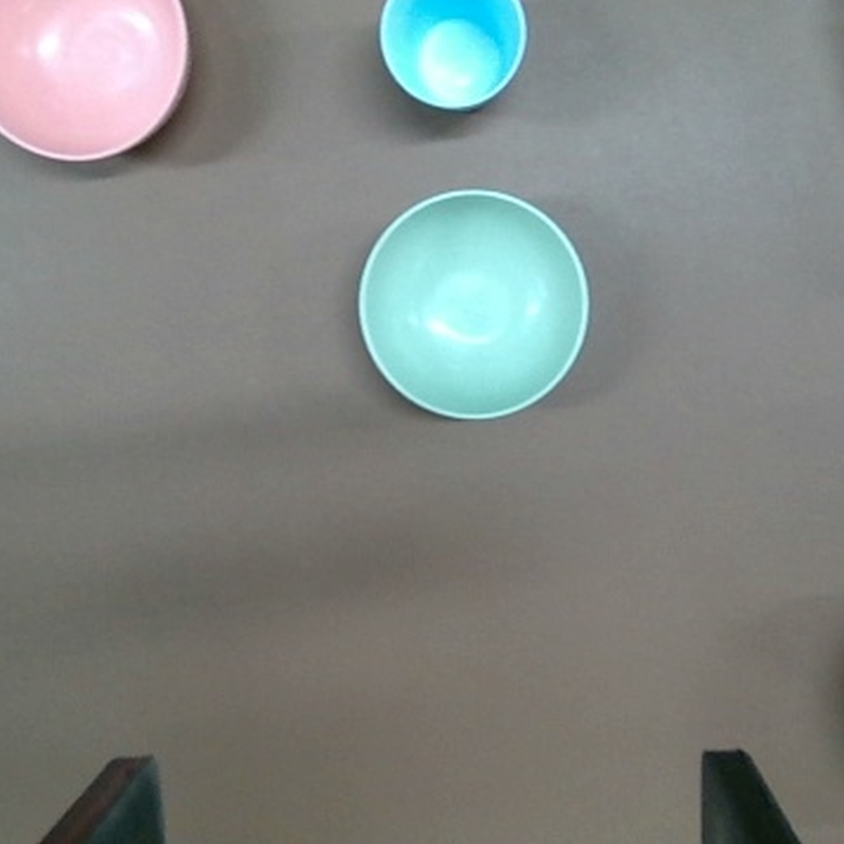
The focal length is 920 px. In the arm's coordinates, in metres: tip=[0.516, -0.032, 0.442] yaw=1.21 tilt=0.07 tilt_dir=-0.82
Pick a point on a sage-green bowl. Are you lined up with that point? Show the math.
Sage-green bowl: at (474, 306)
Where the gripper would land: (491, 412)
Gap right in the image ≈ -0.011 m
Gap up in the image ≈ 0.062 m
Image right, in the arm's axes = (cos(yaw), sin(yaw)) = (cos(1.21), sin(1.21)) = (0.353, 0.936)
Image up, in the arm's axes = (-sin(yaw), cos(yaw)) = (-0.936, 0.353)
Move = gap right · image right + gap up · image up = -0.011 · (0.353, 0.936) + 0.062 · (-0.936, 0.353) = (-0.062, 0.012) m
Target = tip + move = (0.516, -0.032) + (-0.062, 0.012) = (0.454, -0.020) m
Distance to move = √((-0.062)² + 0.012²) = 0.063 m
Lined up (within 0.02 m)? 0.063 ≥ 0.02, so no
